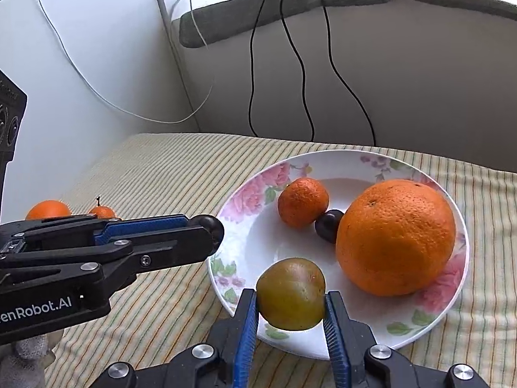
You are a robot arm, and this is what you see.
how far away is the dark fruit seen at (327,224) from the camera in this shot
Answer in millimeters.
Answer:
195
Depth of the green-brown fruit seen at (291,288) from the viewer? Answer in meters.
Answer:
0.106
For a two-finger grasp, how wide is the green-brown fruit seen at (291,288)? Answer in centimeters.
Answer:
2.7
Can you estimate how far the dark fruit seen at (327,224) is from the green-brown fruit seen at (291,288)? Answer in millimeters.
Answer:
96
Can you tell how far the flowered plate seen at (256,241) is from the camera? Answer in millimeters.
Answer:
208
